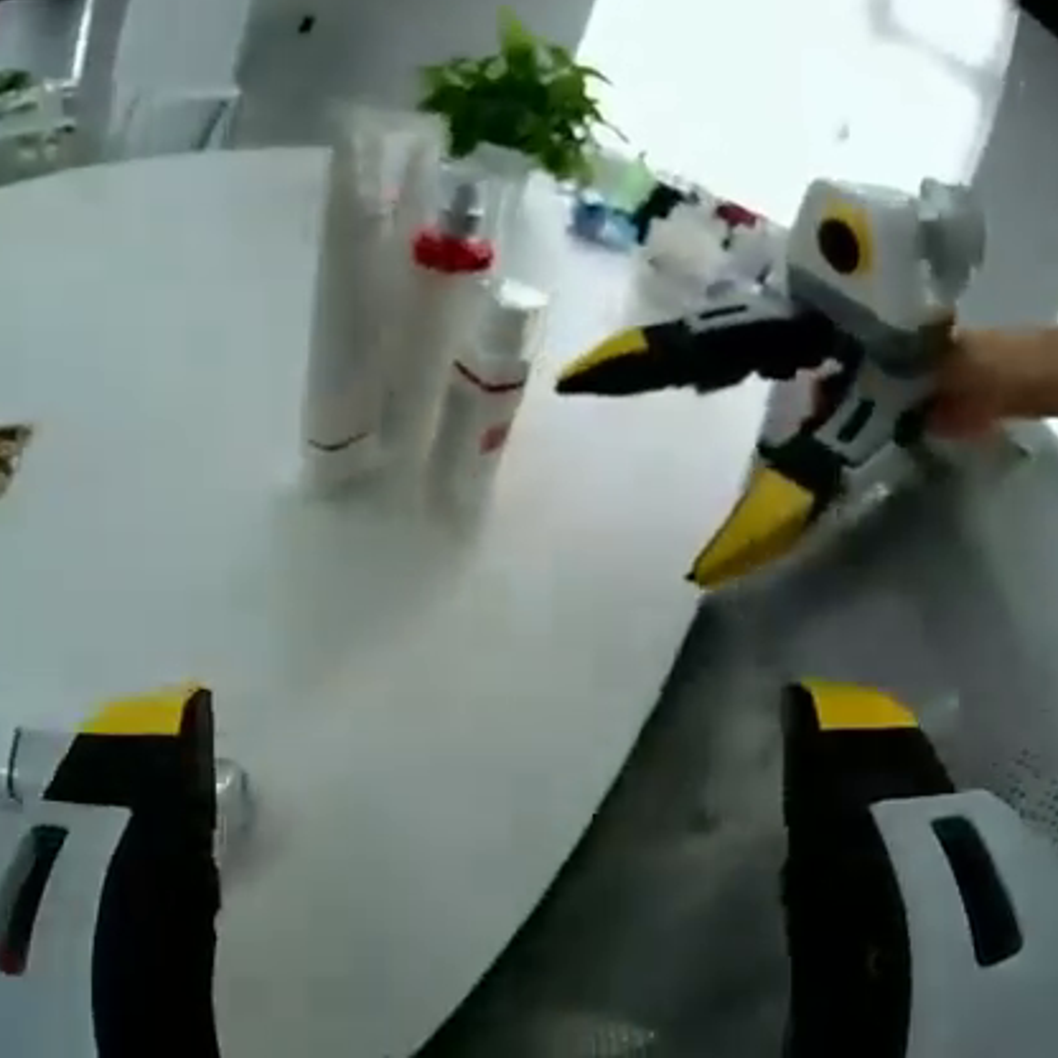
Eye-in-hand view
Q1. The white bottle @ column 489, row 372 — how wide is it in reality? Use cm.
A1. Approximately 3.4 cm.

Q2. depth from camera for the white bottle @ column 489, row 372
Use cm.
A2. Looks like 23.3 cm.

